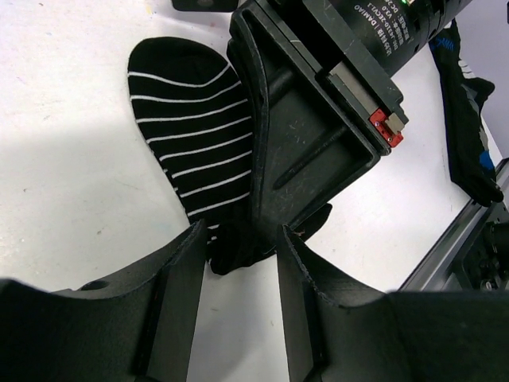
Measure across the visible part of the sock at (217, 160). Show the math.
True size ~ 14.8 cm
Edges: (155, 38), (267, 256)
Size in the image = sqrt((267 - 155)**2 + (256 - 38)**2) = 245 px
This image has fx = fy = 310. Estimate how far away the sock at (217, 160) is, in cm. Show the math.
Distance = focal length * true size / size in the image = 310 * 14.8 / 245 = 18.7 cm
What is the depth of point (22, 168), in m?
0.135
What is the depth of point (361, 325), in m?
0.042
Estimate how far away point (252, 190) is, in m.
0.167
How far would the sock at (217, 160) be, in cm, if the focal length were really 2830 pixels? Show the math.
Distance = focal length * true size / size in the image = 2830 * 14.8 / 245 = 171.0 cm
